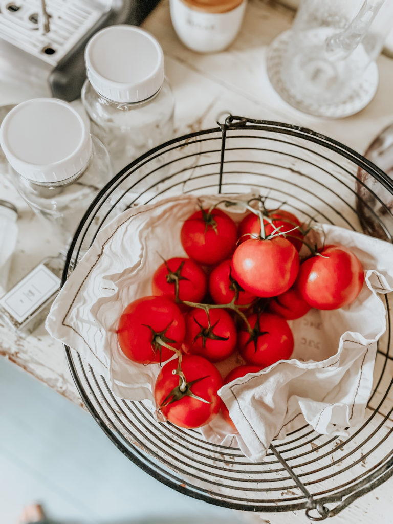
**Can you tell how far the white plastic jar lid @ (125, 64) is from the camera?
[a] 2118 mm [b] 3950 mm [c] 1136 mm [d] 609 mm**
[d]

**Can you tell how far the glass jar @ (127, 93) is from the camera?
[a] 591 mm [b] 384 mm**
[a]

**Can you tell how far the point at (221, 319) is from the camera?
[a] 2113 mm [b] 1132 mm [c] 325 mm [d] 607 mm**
[d]

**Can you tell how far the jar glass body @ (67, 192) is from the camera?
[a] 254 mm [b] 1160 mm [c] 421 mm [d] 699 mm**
[d]

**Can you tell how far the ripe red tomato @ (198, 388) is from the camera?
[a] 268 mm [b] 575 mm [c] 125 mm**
[b]

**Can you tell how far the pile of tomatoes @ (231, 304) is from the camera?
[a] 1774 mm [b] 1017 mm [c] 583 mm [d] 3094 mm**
[c]

